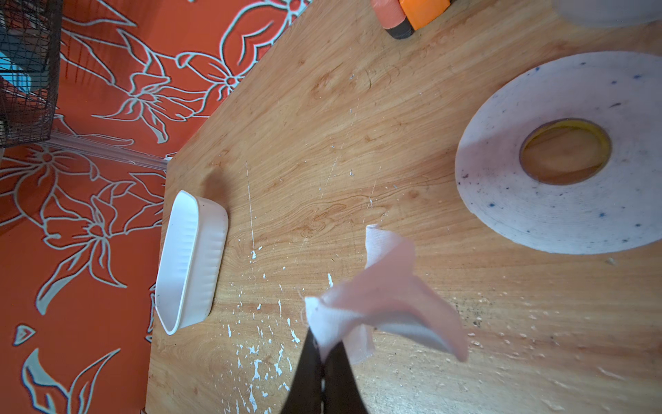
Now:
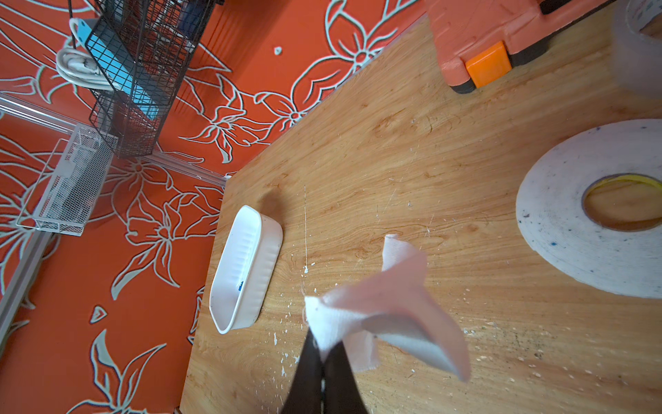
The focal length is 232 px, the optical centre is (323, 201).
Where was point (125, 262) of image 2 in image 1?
[50, 270]
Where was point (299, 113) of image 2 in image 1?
[235, 77]
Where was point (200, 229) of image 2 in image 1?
[143, 221]
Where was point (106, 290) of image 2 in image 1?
[30, 305]
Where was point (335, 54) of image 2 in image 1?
[263, 0]
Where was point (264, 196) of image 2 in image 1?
[206, 177]
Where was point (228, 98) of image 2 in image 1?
[142, 63]
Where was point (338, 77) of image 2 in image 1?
[273, 31]
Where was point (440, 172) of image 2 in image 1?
[380, 134]
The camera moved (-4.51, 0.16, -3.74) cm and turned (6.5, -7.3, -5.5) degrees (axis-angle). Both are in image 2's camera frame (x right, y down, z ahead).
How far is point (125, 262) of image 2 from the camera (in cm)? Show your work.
Same point in image 1: (50, 270)
Lens distortion: small
Without the rotation = (50, 270) rotated by (-6.5, 7.3, 5.5) degrees = (99, 266)
Parallax in x = 99 − 125 = -26 px
Pixels from centre = 99 − 323 = -224 px
Depth = (focal length × move right − pixels from centre × move ahead) ÷ parallax = (232 × (-4.51) − (-224) × (-3.74)) ÷ (-26) = (-1046.32 − 837.76) ÷ (-26) = -1884.08 ÷ (-26) = 72.5 cm
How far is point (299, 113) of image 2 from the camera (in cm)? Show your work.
Same point in image 1: (235, 77)
Lens distortion: small, but non-square pixels can throw off triangulation
Depth ≈ 63.9 cm
